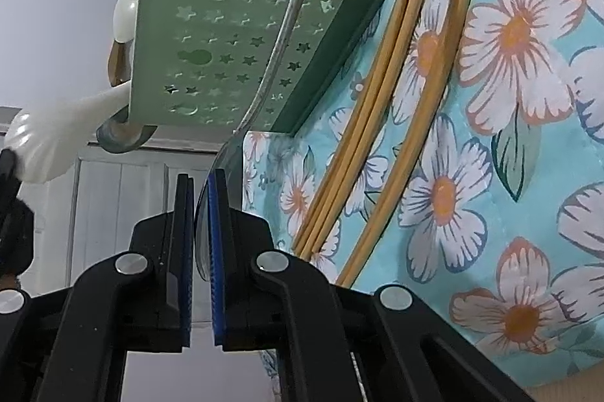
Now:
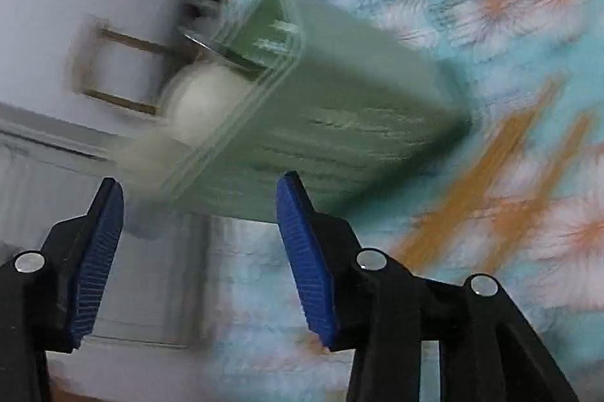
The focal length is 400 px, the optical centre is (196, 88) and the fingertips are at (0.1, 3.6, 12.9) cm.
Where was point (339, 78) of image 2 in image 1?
out of view
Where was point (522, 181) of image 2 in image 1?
[437, 9]
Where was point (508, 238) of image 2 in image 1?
[436, 73]
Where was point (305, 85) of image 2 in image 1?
out of view
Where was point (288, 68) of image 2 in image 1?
out of view
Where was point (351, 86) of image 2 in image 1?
out of view
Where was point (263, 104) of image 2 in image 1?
out of view
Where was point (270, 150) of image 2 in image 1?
[188, 37]
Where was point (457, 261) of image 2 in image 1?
[401, 115]
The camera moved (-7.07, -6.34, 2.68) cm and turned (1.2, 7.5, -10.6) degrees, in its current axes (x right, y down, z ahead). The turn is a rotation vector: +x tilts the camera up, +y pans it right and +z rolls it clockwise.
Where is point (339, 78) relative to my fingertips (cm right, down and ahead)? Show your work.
In image 1: out of view, so can't triangulate
Depth ≈ 16.6 cm
Right of the camera ≈ 6.2 cm
Down from the camera ≈ -0.4 cm
Offset = (right, down, depth) - fingertips = (6.2, -0.4, 16.6) - (0.1, 3.6, 12.9) = (6.1, -4.0, 3.7) cm
Would closing now pinch that exact spot? no
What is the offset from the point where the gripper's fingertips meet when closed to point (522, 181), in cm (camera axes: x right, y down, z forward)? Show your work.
In image 1: (437, 9)
Lens distortion: too large to triangulate
Depth ≈ 15.2 cm
Right of the camera ≈ 17.0 cm
Down from the camera ≈ 4.8 cm
Offset = (right, down, depth) - fingertips = (17.0, 4.8, 15.2) - (0.1, 3.6, 12.9) = (16.9, 1.2, 2.3) cm
Would closing now pinch that exact spot? no
